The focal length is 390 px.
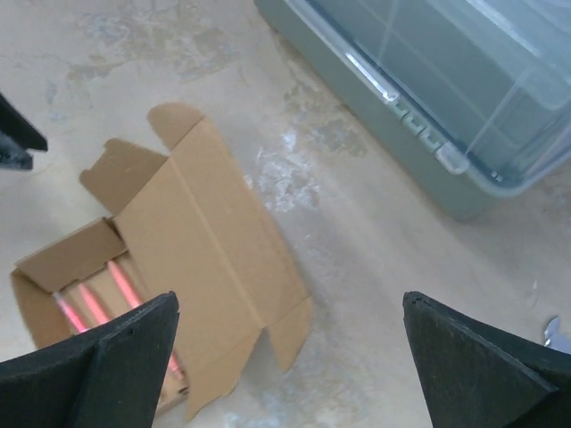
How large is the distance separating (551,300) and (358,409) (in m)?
0.216

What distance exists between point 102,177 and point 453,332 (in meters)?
0.330

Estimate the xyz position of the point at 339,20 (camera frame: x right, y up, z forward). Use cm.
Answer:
(5.0, 17.8, 35.5)

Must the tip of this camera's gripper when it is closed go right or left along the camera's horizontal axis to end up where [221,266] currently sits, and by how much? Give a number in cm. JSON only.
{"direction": "left", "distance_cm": 5.2}

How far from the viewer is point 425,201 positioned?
41.3 centimetres

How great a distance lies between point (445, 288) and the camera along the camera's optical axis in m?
0.377

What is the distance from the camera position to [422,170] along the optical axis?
388 mm

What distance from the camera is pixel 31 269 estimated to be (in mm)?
363

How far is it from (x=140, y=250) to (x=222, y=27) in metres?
0.333

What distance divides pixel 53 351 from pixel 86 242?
0.320 m

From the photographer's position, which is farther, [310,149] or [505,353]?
[310,149]

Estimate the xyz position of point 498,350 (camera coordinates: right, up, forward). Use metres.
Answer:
(0.045, -0.029, 0.080)

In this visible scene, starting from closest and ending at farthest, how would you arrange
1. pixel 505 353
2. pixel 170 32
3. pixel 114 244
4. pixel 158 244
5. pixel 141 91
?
pixel 505 353, pixel 158 244, pixel 114 244, pixel 141 91, pixel 170 32

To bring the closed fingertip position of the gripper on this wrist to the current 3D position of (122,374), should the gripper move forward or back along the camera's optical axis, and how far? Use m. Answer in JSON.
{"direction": "back", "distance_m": 0.050}

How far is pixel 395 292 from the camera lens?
37.9cm

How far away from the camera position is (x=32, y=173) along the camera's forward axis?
1.508 ft

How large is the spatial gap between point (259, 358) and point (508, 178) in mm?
266

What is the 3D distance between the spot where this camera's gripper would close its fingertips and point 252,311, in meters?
0.145

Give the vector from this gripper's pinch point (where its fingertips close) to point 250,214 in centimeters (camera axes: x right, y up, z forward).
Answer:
(-2.9, 2.8, 14.8)

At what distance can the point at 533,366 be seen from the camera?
69mm

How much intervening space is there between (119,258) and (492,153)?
0.362m

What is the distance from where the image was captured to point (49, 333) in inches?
13.70

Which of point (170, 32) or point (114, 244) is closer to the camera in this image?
point (114, 244)

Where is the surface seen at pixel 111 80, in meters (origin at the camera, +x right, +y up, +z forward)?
(-0.223, 0.171, 0.503)

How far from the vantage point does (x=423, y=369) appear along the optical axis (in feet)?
0.403

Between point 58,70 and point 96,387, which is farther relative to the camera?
point 58,70

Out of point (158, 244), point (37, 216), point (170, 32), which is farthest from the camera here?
point (170, 32)
